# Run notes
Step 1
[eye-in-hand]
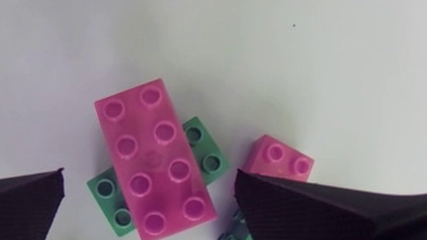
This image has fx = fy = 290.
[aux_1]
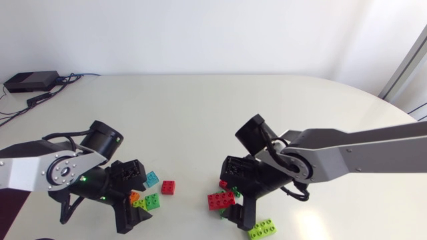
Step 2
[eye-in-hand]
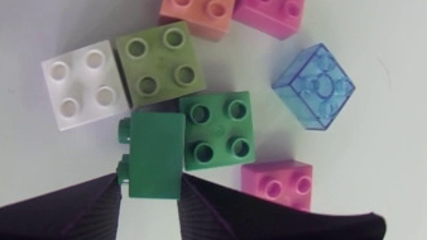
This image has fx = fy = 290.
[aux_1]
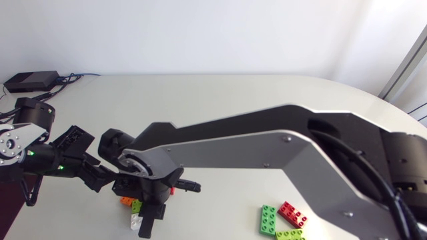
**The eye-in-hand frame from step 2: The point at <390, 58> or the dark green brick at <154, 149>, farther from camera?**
the point at <390, 58>

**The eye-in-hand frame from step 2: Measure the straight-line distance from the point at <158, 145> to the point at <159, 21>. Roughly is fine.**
about 2 inches

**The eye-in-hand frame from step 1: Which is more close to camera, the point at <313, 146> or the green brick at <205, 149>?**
the green brick at <205, 149>

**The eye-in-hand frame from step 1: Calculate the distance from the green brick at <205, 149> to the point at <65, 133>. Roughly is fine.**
about 3 inches

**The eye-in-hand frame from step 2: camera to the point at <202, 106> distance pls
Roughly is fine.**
about 5 inches

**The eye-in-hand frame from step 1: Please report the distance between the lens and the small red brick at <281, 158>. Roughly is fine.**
about 5 inches

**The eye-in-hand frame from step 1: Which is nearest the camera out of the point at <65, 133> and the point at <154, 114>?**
the point at <154, 114>

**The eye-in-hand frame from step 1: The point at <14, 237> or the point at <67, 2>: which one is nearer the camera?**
the point at <14, 237>

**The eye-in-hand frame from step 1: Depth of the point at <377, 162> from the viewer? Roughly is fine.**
about 7 inches

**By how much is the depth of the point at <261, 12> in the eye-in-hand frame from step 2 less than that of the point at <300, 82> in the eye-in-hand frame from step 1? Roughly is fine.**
2 inches

